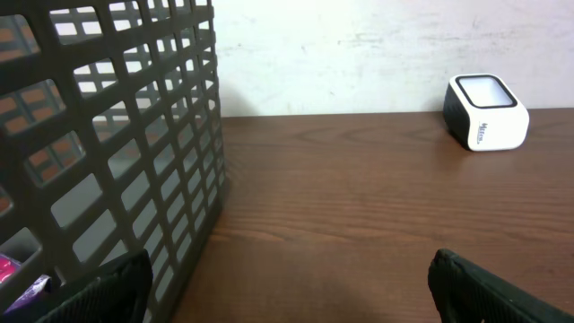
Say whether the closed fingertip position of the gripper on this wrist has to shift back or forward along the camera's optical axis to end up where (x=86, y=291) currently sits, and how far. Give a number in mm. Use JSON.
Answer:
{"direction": "back", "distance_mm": 27}

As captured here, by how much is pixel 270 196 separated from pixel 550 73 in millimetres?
579

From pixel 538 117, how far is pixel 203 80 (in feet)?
2.039

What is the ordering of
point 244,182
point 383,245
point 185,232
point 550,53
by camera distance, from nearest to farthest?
1. point 185,232
2. point 383,245
3. point 244,182
4. point 550,53

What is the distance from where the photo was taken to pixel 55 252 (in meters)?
0.122

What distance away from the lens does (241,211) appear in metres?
0.371

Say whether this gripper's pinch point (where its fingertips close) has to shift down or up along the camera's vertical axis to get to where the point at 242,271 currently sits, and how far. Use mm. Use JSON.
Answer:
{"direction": "down", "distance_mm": 76}

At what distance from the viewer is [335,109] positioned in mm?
607

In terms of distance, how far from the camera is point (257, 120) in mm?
609

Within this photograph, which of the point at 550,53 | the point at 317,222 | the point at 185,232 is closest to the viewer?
the point at 185,232

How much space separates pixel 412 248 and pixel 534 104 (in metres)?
0.496

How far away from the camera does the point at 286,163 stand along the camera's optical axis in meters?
0.461

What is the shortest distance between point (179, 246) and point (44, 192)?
0.154 metres

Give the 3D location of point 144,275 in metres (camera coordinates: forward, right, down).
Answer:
(0.095, -0.047, 0.037)

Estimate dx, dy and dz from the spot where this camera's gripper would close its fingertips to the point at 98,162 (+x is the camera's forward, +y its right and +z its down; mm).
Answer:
(47, -93, -33)

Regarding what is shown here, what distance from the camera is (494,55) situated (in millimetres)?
531

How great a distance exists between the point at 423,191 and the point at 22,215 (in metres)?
0.390

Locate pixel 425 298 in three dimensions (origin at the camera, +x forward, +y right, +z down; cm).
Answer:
(25.7, 12.1, 12.1)

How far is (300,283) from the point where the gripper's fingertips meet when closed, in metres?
0.200

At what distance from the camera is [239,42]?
21.65 inches

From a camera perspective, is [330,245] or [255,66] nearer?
[330,245]

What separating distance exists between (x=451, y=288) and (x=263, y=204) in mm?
309

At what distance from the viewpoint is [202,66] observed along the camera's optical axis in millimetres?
257

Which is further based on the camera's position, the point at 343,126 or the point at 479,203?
the point at 343,126

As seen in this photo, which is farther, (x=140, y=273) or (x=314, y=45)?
(x=314, y=45)

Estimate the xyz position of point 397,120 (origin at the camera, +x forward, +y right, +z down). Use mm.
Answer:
(568, 212, -81)

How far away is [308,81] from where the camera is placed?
22.85 inches
